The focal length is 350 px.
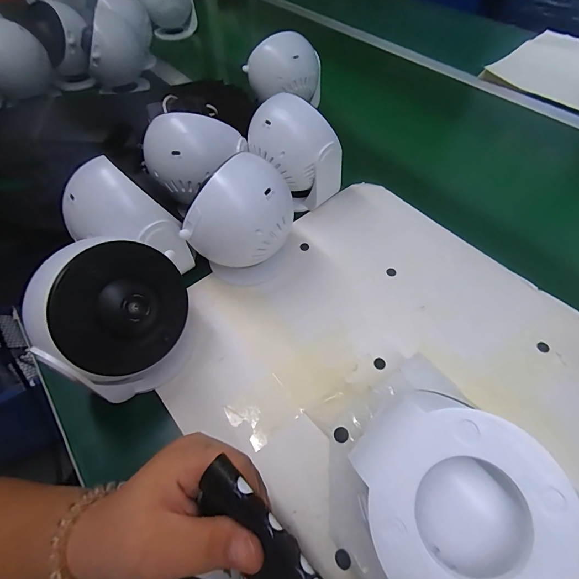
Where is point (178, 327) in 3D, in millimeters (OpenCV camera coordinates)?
(-91, 30, 298)

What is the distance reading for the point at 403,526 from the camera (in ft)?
0.515

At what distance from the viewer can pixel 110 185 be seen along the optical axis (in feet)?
1.003

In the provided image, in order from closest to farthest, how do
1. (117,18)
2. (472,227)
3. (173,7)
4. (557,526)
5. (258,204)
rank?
(557,526), (258,204), (117,18), (173,7), (472,227)

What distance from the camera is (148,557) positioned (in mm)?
179

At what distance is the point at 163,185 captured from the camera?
36.7 centimetres

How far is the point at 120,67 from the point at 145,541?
0.678m

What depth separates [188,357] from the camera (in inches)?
13.21

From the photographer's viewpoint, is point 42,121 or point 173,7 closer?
point 42,121

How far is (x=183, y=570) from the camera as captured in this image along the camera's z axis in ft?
0.573

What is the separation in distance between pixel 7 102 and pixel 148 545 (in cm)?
75.0

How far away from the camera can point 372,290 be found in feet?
1.205

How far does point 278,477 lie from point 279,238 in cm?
19.5

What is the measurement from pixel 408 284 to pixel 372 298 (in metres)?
0.042

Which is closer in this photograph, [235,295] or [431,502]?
[431,502]

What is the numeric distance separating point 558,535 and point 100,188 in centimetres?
36.7

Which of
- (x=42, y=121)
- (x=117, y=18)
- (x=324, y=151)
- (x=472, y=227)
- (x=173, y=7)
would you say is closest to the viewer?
(x=324, y=151)

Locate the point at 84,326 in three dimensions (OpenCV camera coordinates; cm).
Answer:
(-13.8, 2.4, 25.0)

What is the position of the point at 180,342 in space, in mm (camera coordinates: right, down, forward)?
(-101, 48, 342)

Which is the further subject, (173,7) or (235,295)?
(173,7)

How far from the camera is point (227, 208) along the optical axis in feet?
0.980

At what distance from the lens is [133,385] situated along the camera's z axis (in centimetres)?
30.9

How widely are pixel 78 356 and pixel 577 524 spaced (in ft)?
0.928
